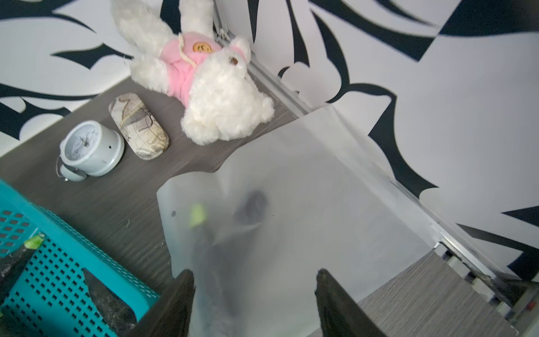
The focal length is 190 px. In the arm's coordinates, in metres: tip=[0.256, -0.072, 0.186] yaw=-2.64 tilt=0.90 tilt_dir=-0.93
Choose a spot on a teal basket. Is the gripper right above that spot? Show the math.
Teal basket: pixel (47, 301)
Where the gripper would land: (281, 267)
Error right in the picture ≈ -0.341 m
Error up in the picture ≈ -0.047 m
Picture right, in the arm's axes = (cos(yaw), sin(yaw)) = (cos(-2.64), sin(-2.64)) = (-0.877, -0.481)
Picture up, in the arm's axes = (-sin(yaw), cos(yaw)) = (0.481, -0.877)
Move = error right × picture right + error up × picture up = -0.341 × (-0.877, -0.481) + (-0.047) × (0.481, -0.877) = (0.276, 0.205) m
Target = tip + move = (0.256, -0.072) + (0.276, 0.205) = (0.532, 0.133) m
Length of the move = √(0.276² + 0.205²) = 0.344 m
Lined up (within 0.02 m)? 0.344 ≥ 0.02, so no
